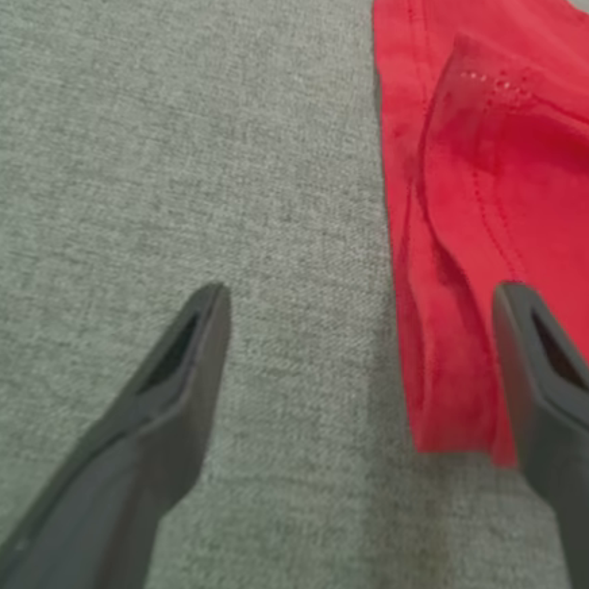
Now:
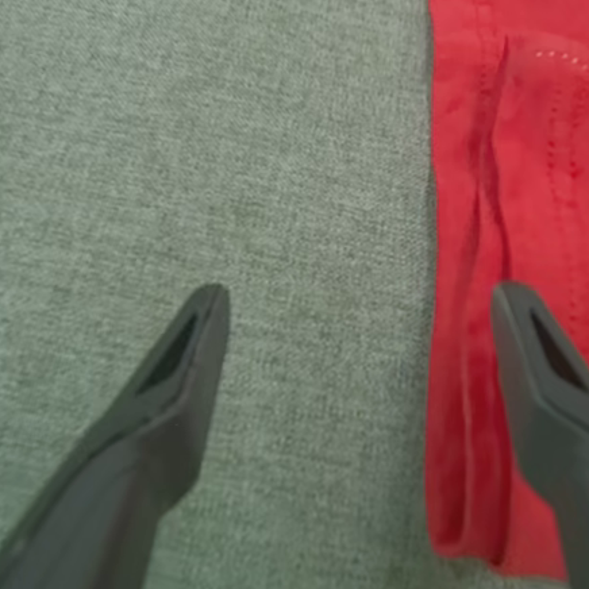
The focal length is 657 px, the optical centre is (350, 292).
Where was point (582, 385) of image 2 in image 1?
on the gripper
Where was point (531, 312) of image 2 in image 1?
on the gripper
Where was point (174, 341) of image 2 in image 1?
on the gripper
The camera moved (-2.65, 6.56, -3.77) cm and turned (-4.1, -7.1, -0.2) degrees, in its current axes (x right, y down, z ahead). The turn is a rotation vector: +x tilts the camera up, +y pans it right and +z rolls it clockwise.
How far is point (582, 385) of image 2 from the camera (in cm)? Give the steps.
In image 1: it moves with the camera, so can't triangulate
Depth: about 8.4 cm
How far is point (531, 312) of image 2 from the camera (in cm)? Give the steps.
In image 1: it moves with the camera, so can't triangulate
Depth: about 9.6 cm
